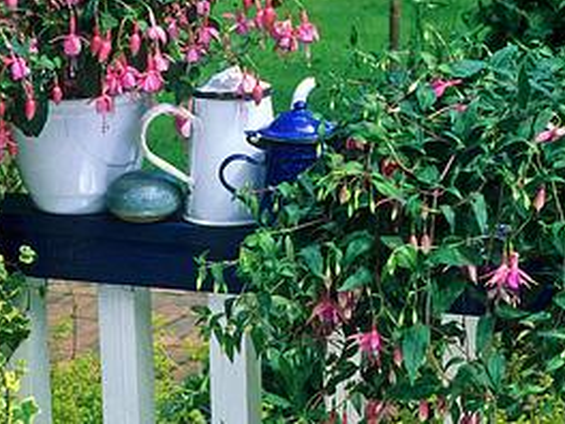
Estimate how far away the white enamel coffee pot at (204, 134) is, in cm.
237.3
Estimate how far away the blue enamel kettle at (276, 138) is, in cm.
224.8
